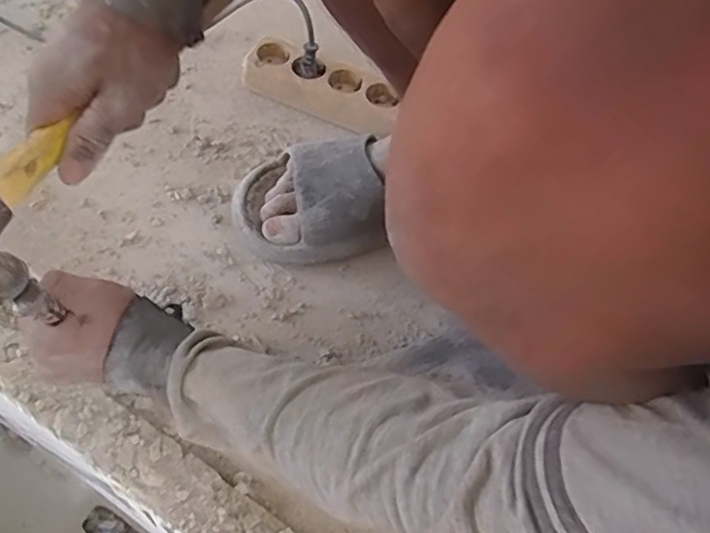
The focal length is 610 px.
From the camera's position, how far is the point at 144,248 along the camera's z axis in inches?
22.37

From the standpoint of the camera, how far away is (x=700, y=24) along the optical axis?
0.454 feet

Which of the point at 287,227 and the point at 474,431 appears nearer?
the point at 474,431

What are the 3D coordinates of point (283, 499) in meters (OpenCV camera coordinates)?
(-0.065, 0.197, 0.541)

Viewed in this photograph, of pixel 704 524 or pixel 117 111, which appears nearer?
pixel 704 524

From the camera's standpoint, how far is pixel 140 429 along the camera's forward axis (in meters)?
0.51

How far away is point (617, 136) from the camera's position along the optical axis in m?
0.14

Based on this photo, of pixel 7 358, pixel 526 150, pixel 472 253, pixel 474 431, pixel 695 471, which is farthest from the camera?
pixel 7 358

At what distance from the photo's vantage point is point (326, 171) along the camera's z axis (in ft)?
1.88

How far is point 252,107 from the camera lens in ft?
2.25

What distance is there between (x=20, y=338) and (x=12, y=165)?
27.6 centimetres

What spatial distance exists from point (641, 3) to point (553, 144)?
0.03 m

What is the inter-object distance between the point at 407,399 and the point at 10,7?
72.5 cm

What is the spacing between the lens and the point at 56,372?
40.1 cm

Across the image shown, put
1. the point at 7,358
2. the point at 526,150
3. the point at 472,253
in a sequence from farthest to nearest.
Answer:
the point at 7,358
the point at 472,253
the point at 526,150

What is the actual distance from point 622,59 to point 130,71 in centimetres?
26.2

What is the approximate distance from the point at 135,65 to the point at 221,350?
0.20 m

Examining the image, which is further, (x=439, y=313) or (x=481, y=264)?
(x=439, y=313)

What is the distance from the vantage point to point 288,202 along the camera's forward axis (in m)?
0.58

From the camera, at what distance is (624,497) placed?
0.25 m

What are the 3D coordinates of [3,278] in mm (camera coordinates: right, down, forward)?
(-218, 9, 347)

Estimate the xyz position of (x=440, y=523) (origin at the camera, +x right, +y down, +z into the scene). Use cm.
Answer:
(3.5, 11.7, 31.0)

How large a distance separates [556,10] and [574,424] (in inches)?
7.06
